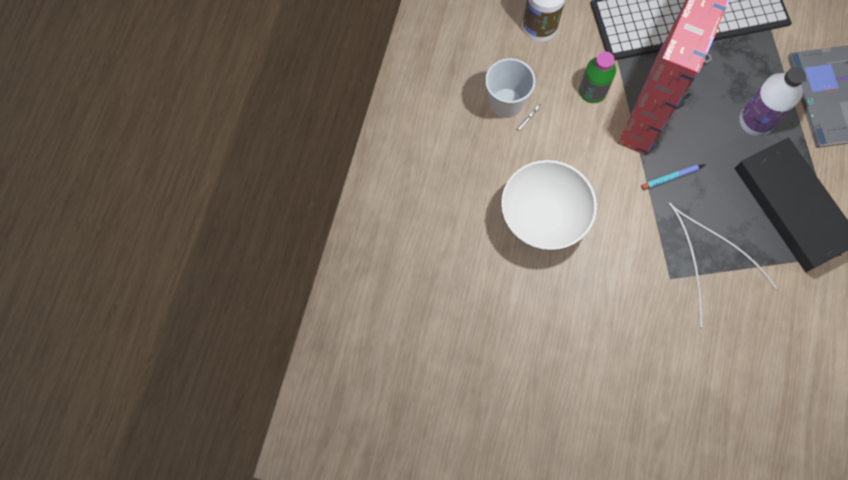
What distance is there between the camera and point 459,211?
54.37 inches

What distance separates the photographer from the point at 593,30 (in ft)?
4.88

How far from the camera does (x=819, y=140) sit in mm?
1395

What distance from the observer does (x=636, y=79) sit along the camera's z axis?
1454mm

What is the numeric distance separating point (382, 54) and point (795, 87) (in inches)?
47.26

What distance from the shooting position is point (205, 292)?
199.3 centimetres

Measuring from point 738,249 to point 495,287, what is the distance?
16.86 inches

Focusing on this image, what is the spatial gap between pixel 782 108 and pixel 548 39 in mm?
436

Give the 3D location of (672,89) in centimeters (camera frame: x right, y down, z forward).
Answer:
(38.0, -23.0, 118.9)

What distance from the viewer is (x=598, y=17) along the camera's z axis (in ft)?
4.86

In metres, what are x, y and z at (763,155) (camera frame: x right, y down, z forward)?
(0.597, -0.149, 1.366)

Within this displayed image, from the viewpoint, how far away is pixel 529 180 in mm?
1369

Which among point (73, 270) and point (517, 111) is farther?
point (73, 270)

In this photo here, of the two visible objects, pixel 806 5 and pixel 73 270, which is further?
pixel 73 270

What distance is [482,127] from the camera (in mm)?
1430

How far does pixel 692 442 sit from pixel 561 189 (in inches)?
18.65

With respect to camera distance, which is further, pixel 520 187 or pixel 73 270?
pixel 73 270
